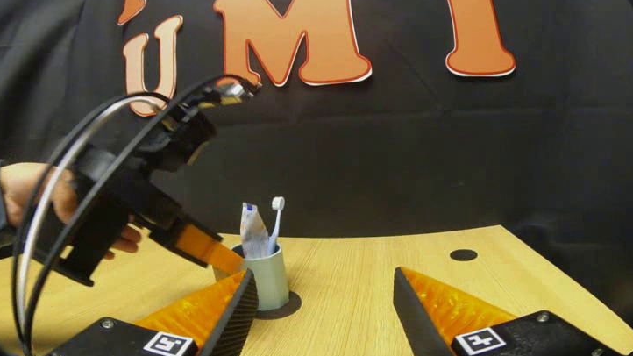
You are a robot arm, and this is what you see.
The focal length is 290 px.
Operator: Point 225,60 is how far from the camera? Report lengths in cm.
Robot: 55.4 centimetres.
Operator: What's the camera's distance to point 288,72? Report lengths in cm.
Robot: 52.8 centimetres.
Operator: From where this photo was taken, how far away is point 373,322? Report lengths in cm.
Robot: 29.5 centimetres.
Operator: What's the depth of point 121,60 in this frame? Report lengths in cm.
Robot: 66.0 centimetres.
